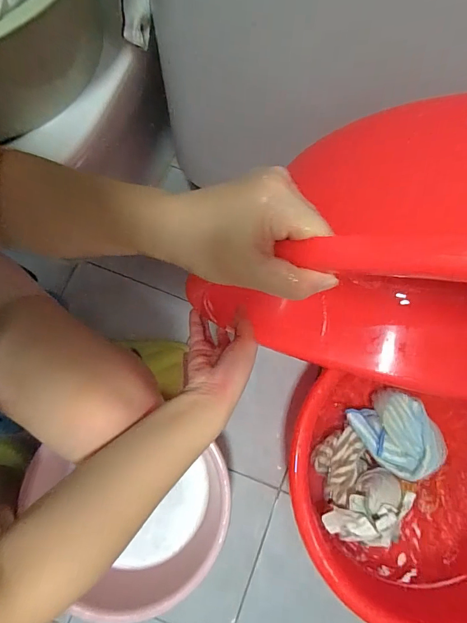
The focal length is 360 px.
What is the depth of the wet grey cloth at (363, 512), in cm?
66.3
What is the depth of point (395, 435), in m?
0.714
